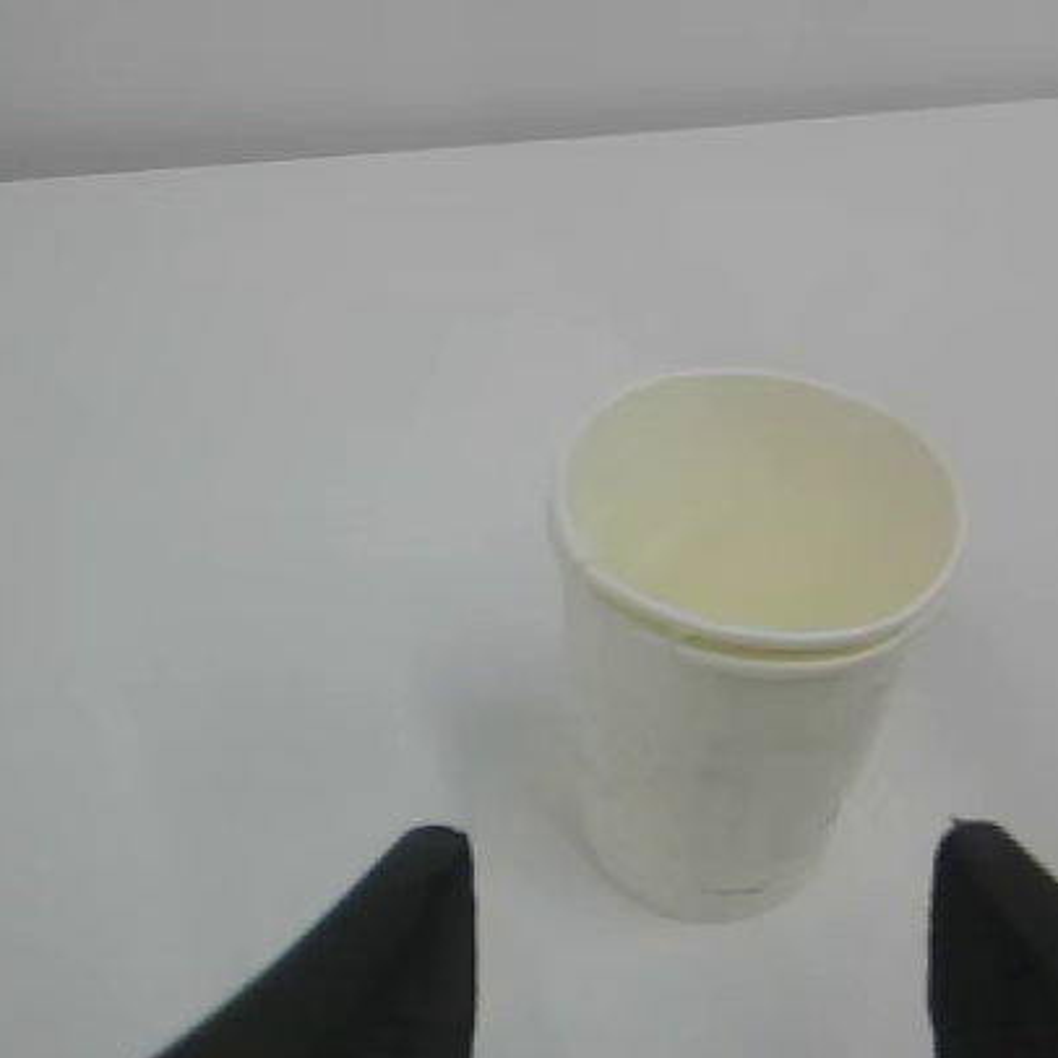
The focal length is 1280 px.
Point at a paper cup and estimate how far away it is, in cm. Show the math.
Pixel: (759, 527)
Endpoints: (599, 864), (815, 387)
Size in pixels = √((815 - 599)² + (864 - 387)²) = 524 px
Physical size ≈ 10.3 cm
Distance from the camera = focal length · physical size / size in pixels = 1280 · 10.3 / 524 = 25.2 cm
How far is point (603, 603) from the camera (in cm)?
19.8
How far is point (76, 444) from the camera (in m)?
0.351
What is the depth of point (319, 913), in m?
0.249
